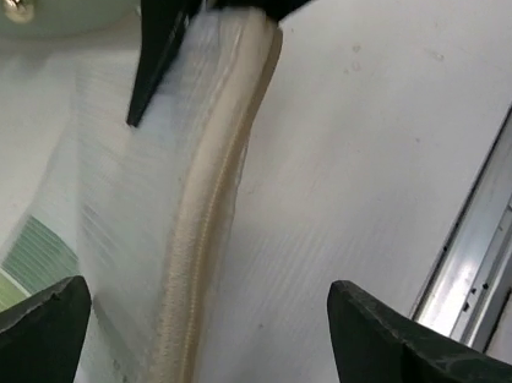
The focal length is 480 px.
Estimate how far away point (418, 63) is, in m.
0.323
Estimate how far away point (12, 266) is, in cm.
30.9
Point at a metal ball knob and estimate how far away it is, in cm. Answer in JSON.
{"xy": [18, 1], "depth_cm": 30.4}
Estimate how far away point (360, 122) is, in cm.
31.3
